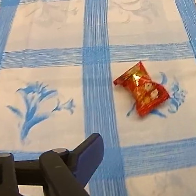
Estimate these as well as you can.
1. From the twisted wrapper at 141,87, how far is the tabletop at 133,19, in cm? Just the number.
10.8
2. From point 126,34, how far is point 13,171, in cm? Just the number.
22.2
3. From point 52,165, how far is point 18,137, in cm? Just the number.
14.1
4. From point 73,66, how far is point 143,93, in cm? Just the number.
7.9
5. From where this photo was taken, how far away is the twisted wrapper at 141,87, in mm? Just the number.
221
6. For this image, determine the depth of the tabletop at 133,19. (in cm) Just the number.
29.0
